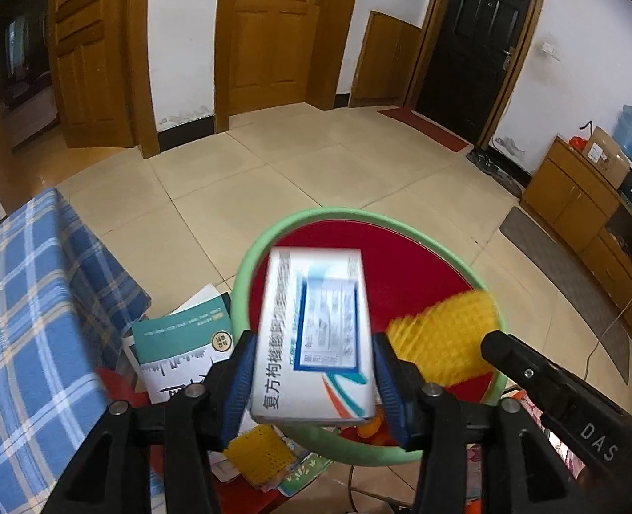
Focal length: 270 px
point-to-point distance the medicine box @ (x=315, y=334)–pixel (x=272, y=401):
1.3 in
straight-line distance pixel (x=162, y=336) to pixel (x=232, y=490):
10.6 in
the medicine box @ (x=315, y=334) distance from viewpoint:
4.3 in
